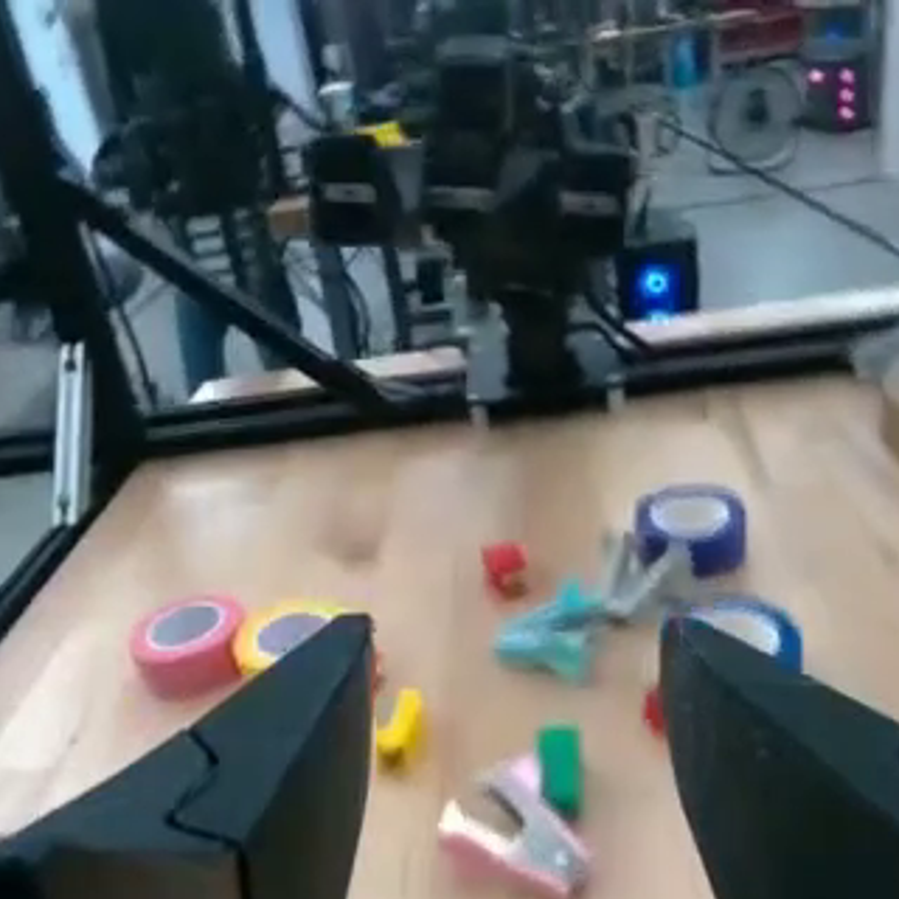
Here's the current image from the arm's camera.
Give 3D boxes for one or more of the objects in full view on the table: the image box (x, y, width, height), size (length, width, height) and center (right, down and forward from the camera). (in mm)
1. green block: [537, 725, 47, 95]; [31, 17, 20]; [45, 132, 362] mm

